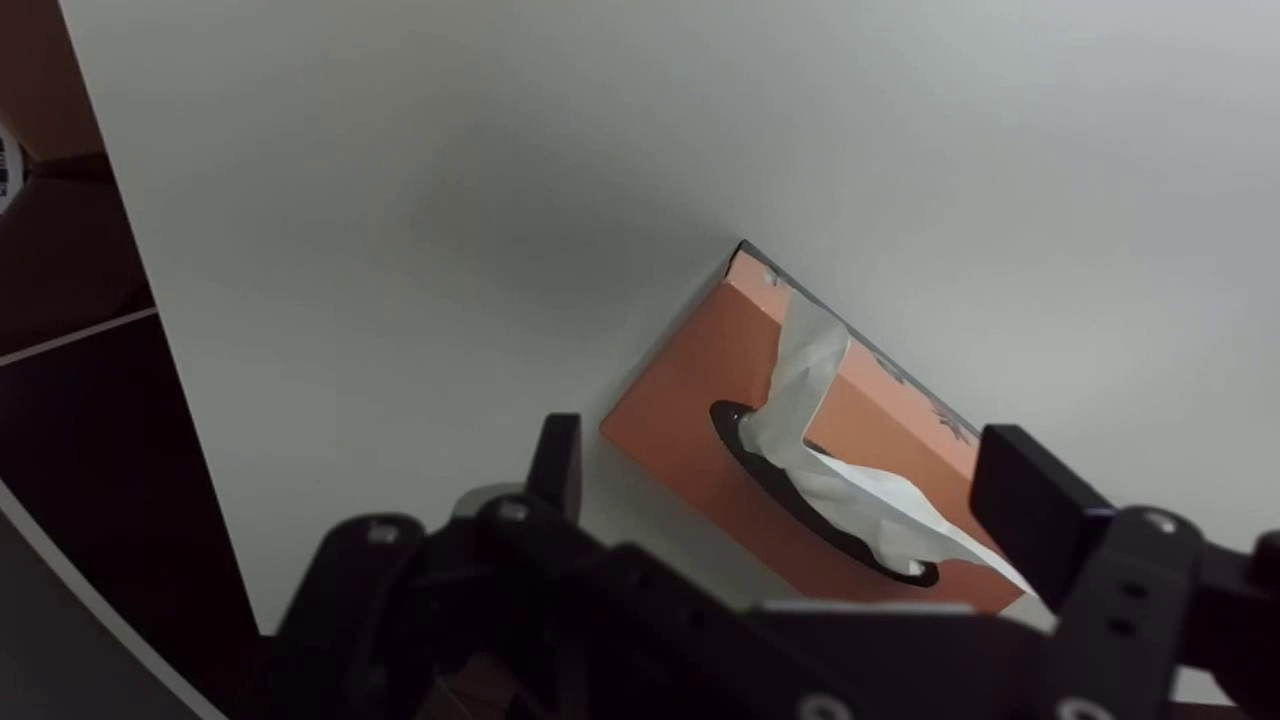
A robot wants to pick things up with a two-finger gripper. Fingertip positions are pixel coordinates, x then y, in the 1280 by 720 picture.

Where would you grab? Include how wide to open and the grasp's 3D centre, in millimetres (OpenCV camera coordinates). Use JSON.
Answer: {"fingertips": [[818, 544], [944, 465]], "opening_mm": 72, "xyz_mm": [113, 68, 352]}

